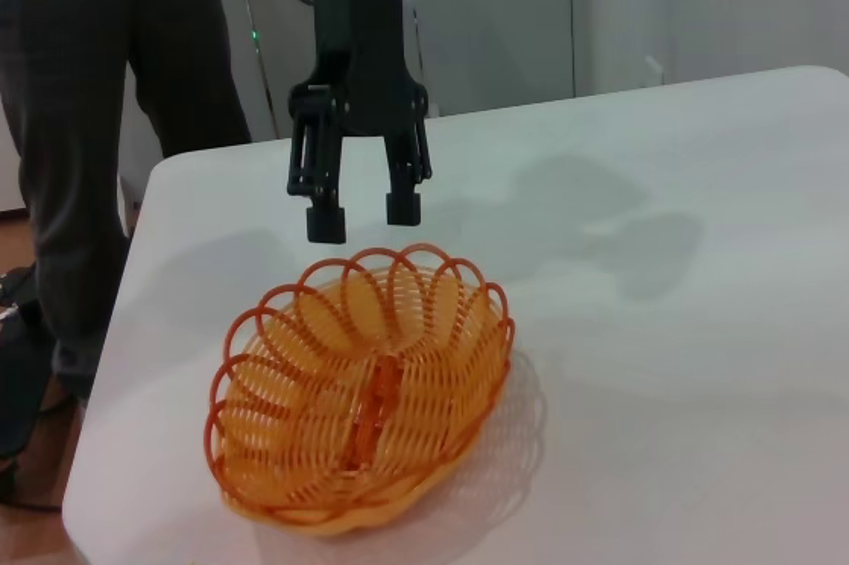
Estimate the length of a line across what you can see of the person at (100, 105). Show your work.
True span: about 32.0 cm
Edges: (8, 123), (233, 81)
Span in the image = sqrt((233 - 8)^2 + (123 - 81)^2) = 229 px
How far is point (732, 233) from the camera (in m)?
0.620
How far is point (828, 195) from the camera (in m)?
0.657
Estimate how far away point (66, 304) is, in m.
1.331
